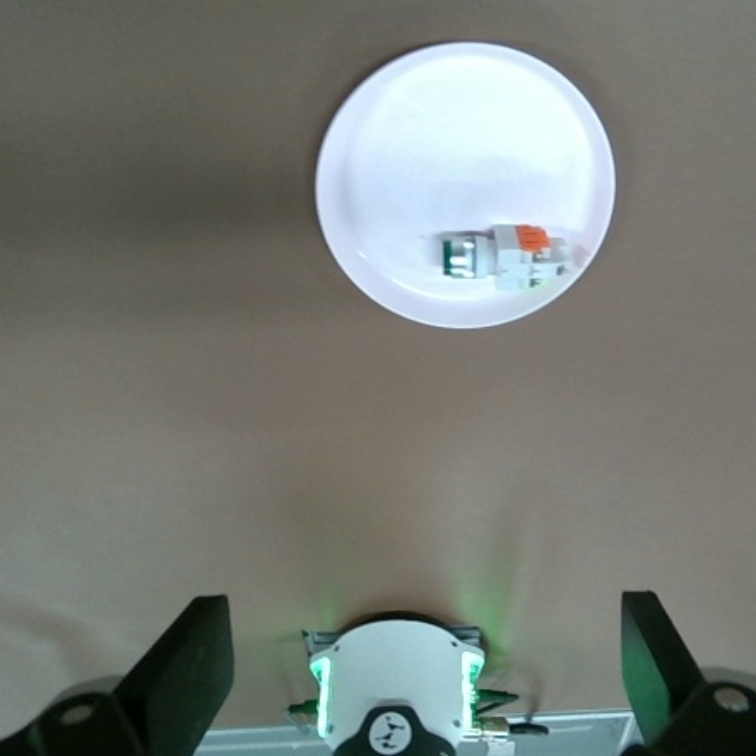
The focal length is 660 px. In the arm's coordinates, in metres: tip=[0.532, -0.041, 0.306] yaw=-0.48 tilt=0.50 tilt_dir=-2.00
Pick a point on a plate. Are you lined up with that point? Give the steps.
Plate: at (464, 137)
Going straight down, the gripper lands at: (433, 176)
Offset right in the image: about 0.020 m
Offset up in the image: about 0.024 m
Image right, in the arm's axes = (cos(yaw), sin(yaw)) = (cos(-0.48), sin(-0.48)) = (0.887, -0.462)
Image up, in the arm's axes = (-sin(yaw), cos(yaw)) = (0.462, 0.887)
Move = offset right * image right + offset up * image up = 0.020 * (0.887, -0.462) + 0.024 * (0.462, 0.887) = (0.029, 0.012) m
New position = tip + move = (0.532, -0.041) + (0.029, 0.012) = (0.561, -0.029) m
Length of the move = sqrt(0.029^2 + 0.012^2) = 0.031 m
Lined up (within 0.02 m)? 0.031 >= 0.02, so no
